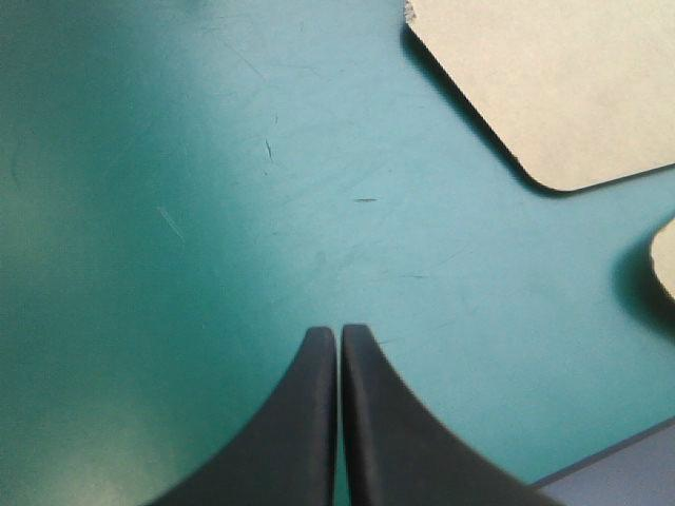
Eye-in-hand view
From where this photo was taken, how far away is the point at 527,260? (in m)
~0.226 m
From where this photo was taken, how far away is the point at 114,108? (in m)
~0.252 m
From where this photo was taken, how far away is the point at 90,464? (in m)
~0.202 m
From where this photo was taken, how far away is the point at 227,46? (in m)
~0.262 m
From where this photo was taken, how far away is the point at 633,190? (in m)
~0.235 m
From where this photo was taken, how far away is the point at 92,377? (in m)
~0.212 m
